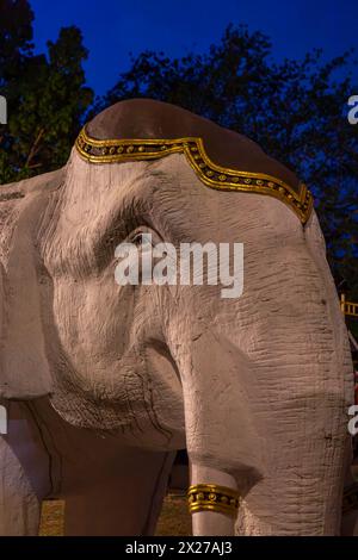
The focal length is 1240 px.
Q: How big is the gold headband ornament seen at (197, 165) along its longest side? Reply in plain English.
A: Looks like 0.85 meters.
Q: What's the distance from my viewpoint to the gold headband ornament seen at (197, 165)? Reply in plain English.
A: 4.36 meters.
